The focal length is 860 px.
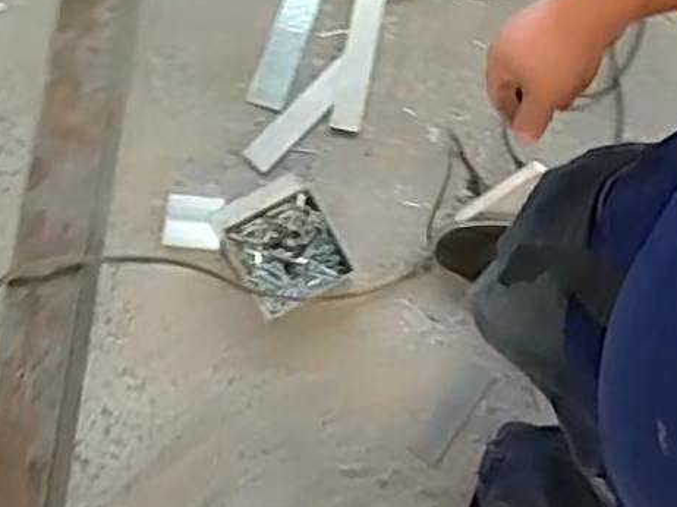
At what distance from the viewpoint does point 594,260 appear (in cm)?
52.5

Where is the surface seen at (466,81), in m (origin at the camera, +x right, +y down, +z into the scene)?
(0.217, -0.294, 1.447)

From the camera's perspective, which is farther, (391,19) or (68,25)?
(391,19)

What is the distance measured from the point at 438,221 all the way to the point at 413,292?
121 mm

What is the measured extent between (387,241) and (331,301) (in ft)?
0.43

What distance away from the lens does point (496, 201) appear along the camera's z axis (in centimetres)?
132.0

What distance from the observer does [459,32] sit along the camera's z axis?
1461 mm

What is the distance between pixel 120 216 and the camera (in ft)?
4.55

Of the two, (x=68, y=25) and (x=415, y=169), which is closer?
(x=68, y=25)

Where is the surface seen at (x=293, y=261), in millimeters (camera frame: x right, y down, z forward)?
(-69, 9, 1331)

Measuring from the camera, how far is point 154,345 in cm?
135.0

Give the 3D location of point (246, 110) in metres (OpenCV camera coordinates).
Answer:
(-0.156, -0.245, 1.449)

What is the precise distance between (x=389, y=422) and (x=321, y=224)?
31.8 centimetres

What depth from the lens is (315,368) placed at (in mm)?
1359

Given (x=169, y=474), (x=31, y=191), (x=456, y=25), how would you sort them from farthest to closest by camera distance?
(x=456, y=25)
(x=169, y=474)
(x=31, y=191)

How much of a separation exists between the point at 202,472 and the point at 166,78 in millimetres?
627

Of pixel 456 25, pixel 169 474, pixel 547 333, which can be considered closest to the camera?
pixel 547 333

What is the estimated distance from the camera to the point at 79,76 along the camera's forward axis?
38.09 inches

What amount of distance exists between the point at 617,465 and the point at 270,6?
121.0 centimetres

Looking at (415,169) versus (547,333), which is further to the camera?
(415,169)

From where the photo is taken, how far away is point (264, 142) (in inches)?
55.49

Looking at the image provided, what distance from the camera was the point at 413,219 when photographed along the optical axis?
1.40 meters

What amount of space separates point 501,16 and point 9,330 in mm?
976
